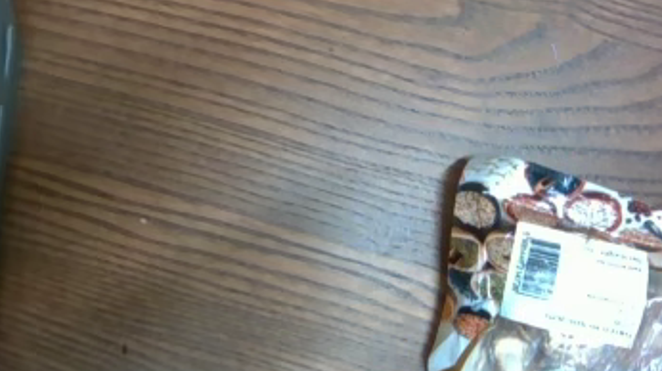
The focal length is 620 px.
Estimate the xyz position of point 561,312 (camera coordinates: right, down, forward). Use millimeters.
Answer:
(91, 51, 268)

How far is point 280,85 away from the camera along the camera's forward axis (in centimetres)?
29.2

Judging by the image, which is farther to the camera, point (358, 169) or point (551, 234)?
point (358, 169)

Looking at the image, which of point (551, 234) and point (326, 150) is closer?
point (551, 234)

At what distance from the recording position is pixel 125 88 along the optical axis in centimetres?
28.3

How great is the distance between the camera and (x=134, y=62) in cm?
28.4

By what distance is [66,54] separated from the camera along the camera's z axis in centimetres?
28.0

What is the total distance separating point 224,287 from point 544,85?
0.175 metres

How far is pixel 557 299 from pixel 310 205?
10.9 cm

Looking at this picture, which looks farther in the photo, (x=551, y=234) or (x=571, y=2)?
(x=571, y=2)

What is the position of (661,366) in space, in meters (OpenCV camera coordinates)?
(0.127, 0.071, 0.267)

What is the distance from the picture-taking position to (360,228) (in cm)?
29.5

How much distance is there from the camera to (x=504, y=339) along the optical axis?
10.80 inches

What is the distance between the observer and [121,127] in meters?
0.283

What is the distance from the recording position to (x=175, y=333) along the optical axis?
28.4cm

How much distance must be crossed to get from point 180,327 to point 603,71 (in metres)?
0.228

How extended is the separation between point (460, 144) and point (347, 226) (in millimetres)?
64

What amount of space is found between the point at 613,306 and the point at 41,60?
27.0 cm

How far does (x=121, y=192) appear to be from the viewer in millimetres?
282

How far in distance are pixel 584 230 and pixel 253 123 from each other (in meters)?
0.147

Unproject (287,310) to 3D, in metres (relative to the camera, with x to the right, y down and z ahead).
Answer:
(-0.021, 0.058, 0.290)
